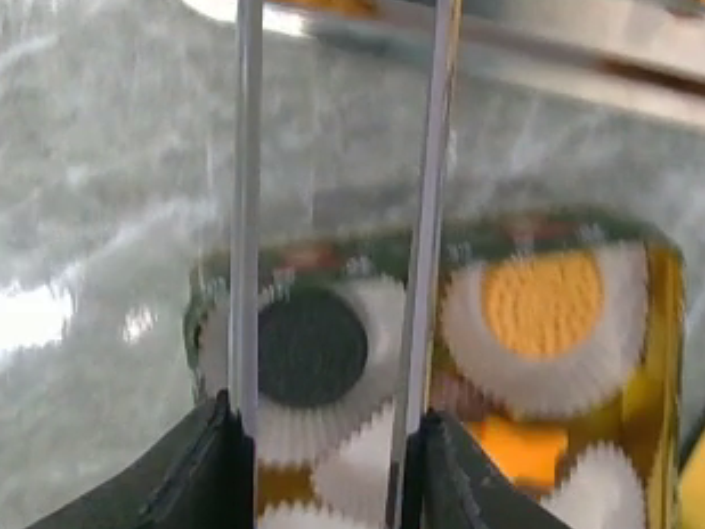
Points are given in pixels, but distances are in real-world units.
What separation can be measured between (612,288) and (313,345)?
11.8cm

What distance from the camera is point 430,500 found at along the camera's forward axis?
0.394ft

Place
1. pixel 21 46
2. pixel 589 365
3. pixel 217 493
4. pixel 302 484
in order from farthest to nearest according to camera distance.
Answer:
pixel 589 365
pixel 302 484
pixel 21 46
pixel 217 493

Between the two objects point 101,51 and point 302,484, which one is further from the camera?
point 302,484

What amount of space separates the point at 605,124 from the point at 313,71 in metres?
0.114

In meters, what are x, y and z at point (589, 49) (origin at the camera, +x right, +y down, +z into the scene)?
(0.088, -0.079, 0.332)

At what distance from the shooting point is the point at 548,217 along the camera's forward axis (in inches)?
13.01

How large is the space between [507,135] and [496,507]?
0.255m

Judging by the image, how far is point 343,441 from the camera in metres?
0.327

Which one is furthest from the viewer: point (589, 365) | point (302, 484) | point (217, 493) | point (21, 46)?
point (589, 365)

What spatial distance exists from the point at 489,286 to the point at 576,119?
0.235 feet

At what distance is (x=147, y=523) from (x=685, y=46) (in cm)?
30.8

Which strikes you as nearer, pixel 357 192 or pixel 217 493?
pixel 217 493

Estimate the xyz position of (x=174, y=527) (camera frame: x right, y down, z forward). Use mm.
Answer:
(-19, 28, 94)

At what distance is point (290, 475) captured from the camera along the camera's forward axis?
1.067 ft

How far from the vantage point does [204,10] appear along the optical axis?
0.298 m

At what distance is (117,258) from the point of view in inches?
12.77

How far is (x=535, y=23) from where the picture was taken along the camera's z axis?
1.072 ft

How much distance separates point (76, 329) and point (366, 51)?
14.5 centimetres

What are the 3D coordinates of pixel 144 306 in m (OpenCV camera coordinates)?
(-0.076, 0.016, 0.331)

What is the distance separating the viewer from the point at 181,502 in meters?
0.099

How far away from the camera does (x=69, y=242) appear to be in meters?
0.320

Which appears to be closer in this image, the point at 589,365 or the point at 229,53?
the point at 229,53
